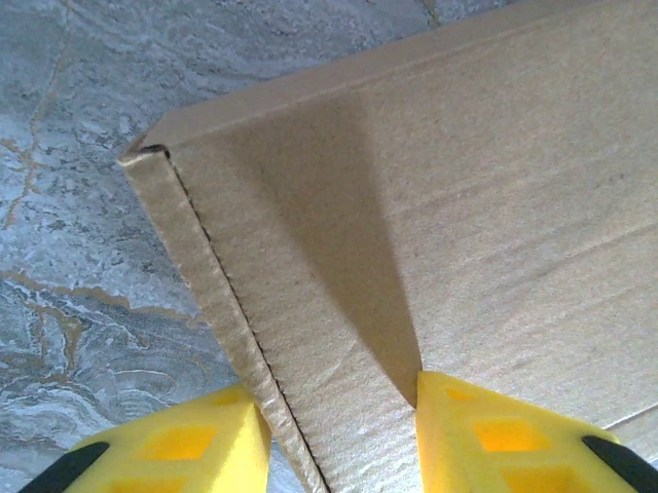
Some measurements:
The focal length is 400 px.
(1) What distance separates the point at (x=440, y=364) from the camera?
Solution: roughly 3.5 inches
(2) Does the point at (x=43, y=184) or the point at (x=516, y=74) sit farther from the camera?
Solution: the point at (x=43, y=184)
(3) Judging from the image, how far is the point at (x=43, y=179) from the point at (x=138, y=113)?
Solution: roughly 1.0 inches
